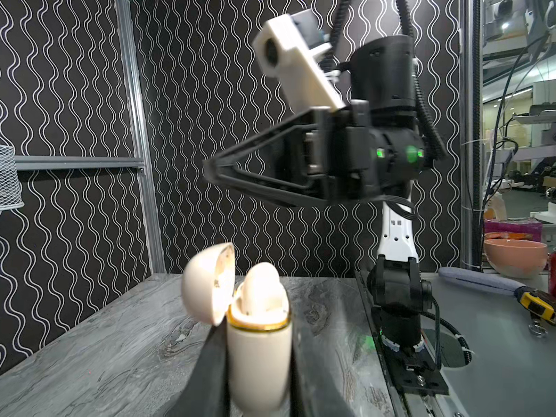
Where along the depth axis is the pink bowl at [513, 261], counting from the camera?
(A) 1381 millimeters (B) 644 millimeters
B
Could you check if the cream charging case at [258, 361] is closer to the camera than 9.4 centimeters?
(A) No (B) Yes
B
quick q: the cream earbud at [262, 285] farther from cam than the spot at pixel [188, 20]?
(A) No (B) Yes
A
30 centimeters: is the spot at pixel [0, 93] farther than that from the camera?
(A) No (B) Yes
B
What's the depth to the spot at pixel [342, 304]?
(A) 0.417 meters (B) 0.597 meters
B
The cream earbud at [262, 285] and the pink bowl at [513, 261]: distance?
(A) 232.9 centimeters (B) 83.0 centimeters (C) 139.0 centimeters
B
